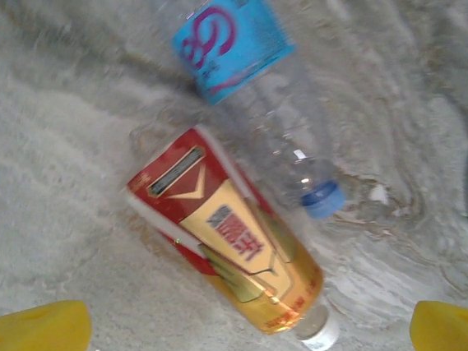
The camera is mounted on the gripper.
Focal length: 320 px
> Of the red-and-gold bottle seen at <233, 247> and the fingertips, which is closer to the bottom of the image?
the fingertips
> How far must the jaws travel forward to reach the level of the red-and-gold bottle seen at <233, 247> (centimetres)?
9.0 centimetres
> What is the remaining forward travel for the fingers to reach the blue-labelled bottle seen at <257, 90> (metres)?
0.143 metres
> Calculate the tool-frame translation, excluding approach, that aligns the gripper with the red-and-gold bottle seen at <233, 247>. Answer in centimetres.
left: 0.9 centimetres, down: 3.6 centimetres
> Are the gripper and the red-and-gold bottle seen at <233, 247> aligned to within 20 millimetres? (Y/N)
N
